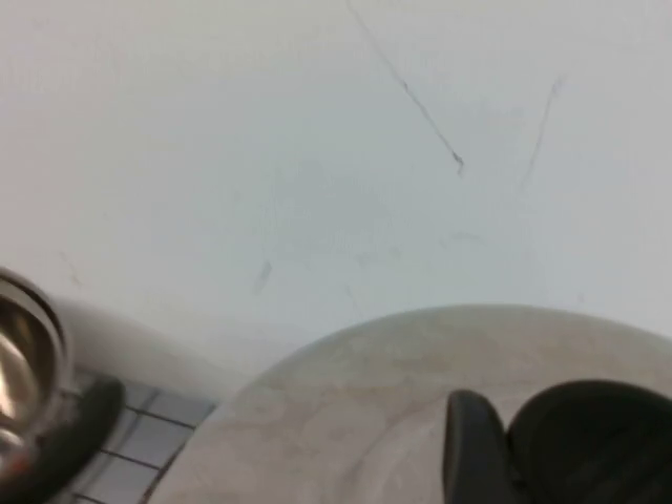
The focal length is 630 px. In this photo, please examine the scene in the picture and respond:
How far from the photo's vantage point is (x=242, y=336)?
46.4cm

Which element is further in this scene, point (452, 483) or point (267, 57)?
point (267, 57)

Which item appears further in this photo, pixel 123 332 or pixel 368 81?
pixel 123 332

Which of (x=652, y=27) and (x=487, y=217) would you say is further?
(x=487, y=217)

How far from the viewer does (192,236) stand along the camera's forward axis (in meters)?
0.439

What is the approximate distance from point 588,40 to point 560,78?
0.86 inches

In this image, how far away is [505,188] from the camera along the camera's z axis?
0.366 metres

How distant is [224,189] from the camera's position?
41.7 centimetres

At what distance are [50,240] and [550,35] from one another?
1.202 ft

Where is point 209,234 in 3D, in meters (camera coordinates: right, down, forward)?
(-0.085, -0.021, 0.435)

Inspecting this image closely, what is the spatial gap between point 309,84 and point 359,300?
0.142 metres

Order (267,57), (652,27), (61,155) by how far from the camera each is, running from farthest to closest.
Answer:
(61,155) > (267,57) > (652,27)

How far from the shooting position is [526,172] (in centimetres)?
35.9

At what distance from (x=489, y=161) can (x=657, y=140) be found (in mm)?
85

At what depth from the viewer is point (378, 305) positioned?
0.420m

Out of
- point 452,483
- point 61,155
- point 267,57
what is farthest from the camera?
point 61,155

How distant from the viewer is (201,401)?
49.7 centimetres

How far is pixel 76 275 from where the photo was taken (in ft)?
1.590

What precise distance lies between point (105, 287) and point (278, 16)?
0.795ft

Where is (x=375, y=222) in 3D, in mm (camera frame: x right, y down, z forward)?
(26, -27, 397)

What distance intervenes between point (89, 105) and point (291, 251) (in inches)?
6.32

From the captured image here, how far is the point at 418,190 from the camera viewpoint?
0.380m

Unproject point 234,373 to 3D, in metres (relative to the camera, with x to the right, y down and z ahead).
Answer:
(-0.075, 0.081, 0.480)
